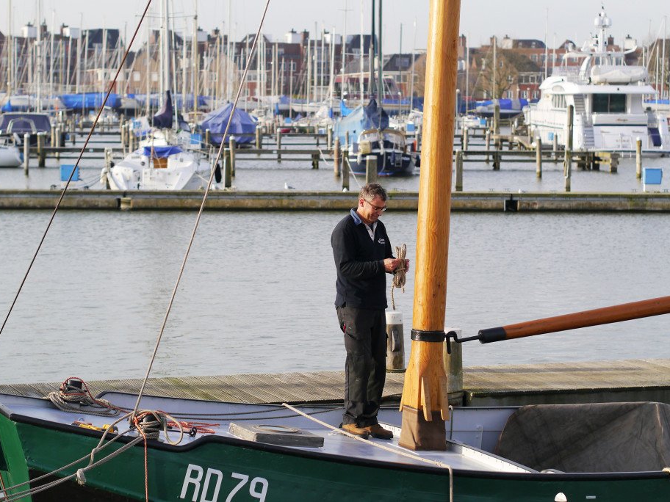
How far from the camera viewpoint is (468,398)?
9.95m

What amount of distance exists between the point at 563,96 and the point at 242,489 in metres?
58.4

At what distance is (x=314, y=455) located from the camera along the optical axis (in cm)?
651

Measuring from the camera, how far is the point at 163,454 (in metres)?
6.57

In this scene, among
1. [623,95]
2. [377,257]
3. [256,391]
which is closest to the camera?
[377,257]

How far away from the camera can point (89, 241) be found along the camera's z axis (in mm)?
27961

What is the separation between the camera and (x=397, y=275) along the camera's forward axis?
7681 millimetres

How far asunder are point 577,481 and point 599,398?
3.64 meters

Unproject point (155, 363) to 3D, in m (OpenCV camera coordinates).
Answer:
(-2.46, 1.54, 15.54)

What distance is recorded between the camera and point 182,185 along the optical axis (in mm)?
37877

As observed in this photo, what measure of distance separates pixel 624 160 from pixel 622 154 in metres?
2.58

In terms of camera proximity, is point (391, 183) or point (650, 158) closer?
point (391, 183)

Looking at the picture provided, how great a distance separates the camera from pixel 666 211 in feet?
104

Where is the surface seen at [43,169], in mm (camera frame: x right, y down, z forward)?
(-13854, -3896, 54091)

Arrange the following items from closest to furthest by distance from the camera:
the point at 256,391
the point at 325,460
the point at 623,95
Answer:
1. the point at 325,460
2. the point at 256,391
3. the point at 623,95

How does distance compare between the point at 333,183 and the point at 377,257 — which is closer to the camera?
the point at 377,257

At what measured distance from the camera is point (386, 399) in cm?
968

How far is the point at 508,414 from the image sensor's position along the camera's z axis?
8.21 metres

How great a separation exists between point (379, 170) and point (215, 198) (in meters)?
19.0

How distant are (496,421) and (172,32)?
4378 cm

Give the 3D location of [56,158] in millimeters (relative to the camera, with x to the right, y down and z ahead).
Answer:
(-14941, -4980, 60942)

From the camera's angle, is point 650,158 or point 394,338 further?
point 650,158

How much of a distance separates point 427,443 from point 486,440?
1113mm
